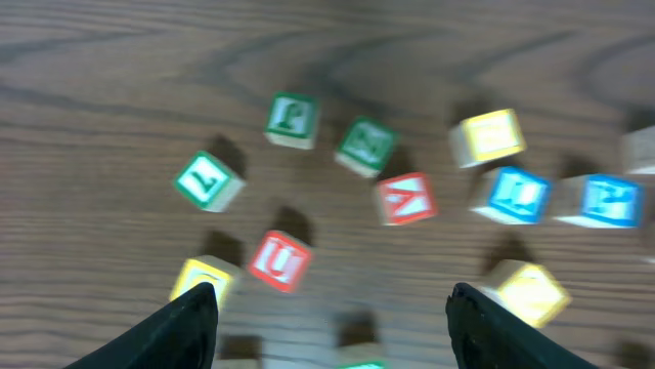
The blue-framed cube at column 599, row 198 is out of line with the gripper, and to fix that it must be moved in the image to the left.
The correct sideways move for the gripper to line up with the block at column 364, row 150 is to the right.
